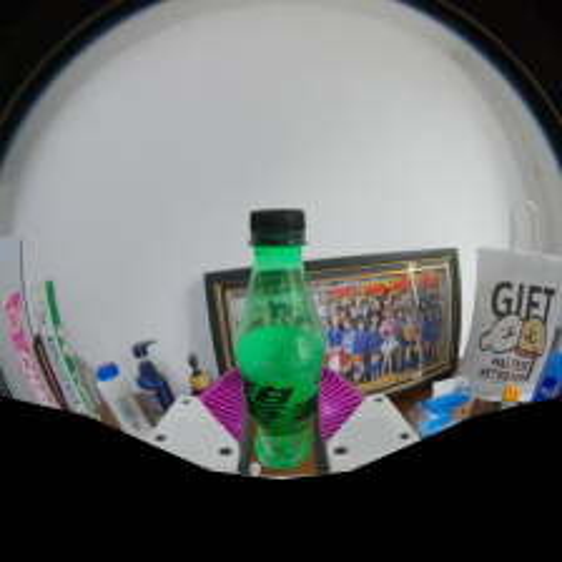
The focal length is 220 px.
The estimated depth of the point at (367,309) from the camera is 0.443 m.
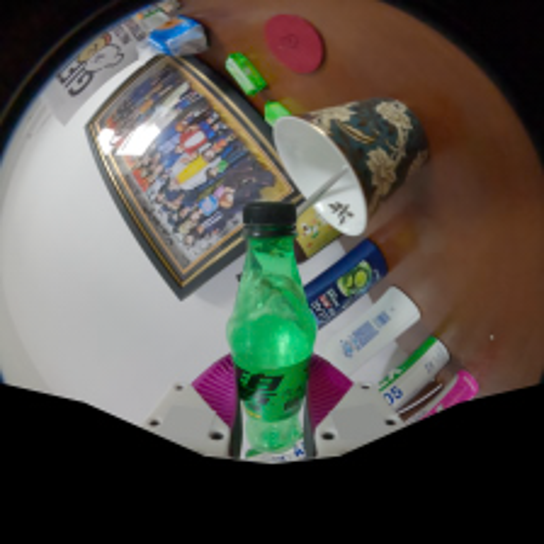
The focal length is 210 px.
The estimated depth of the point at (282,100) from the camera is 0.231 m.
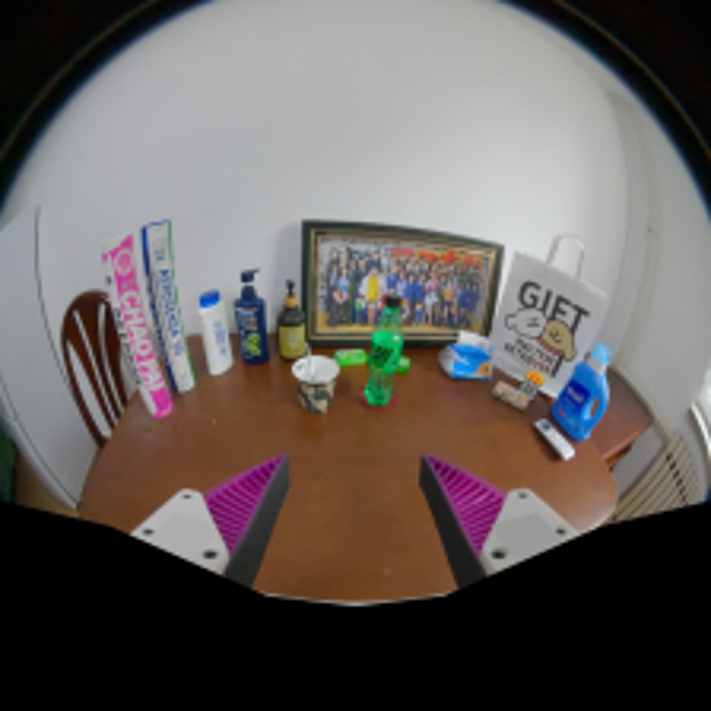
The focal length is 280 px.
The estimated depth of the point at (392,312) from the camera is 0.499 m.
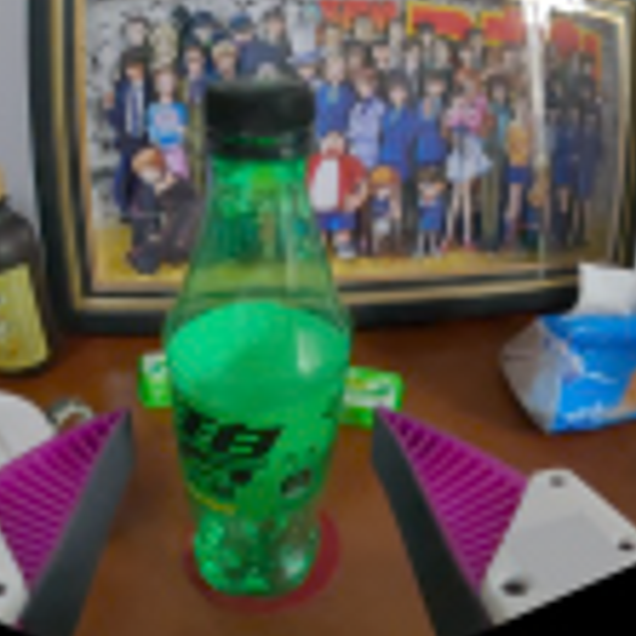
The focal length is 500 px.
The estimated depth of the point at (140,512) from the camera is 0.284 m.
